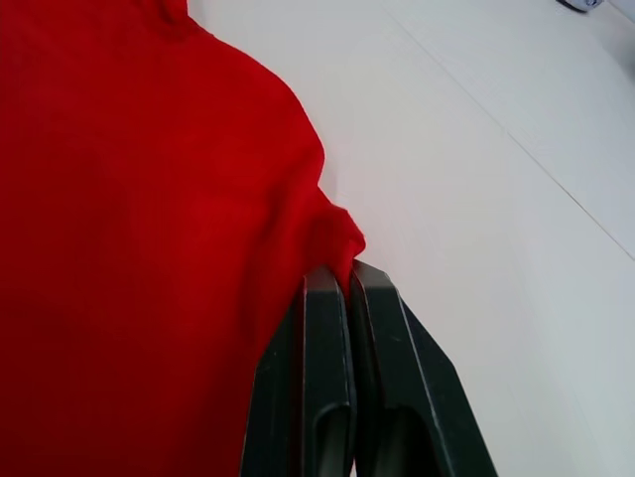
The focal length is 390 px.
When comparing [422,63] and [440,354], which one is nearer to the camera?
[440,354]

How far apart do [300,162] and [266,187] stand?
0.062ft

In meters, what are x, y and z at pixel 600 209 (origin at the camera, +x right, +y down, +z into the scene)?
(0.173, -0.016, 0.234)

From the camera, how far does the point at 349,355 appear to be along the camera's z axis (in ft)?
0.202

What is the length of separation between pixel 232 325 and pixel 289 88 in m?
0.107

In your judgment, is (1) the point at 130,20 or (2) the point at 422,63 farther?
(2) the point at 422,63

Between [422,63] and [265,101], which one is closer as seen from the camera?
[265,101]

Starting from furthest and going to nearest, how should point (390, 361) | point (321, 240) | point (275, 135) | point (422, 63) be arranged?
point (422, 63)
point (275, 135)
point (321, 240)
point (390, 361)

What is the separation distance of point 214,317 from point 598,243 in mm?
221

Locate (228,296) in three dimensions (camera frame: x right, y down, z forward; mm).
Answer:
(-24, 16, 105)

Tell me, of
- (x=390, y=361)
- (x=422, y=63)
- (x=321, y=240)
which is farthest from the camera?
(x=422, y=63)

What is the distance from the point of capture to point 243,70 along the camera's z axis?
16.2 cm

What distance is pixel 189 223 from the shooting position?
11.2 cm

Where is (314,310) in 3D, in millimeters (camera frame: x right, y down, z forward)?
(-1, 13, 68)

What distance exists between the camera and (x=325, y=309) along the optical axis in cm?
6.9

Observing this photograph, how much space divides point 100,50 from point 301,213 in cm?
10.5

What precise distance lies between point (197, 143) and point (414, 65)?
0.163 m

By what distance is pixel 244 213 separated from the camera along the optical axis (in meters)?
0.120

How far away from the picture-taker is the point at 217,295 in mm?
104

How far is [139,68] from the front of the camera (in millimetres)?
149

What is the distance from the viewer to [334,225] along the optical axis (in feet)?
0.348

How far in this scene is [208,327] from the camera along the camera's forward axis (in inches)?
3.88

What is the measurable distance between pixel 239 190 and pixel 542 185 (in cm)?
18.8
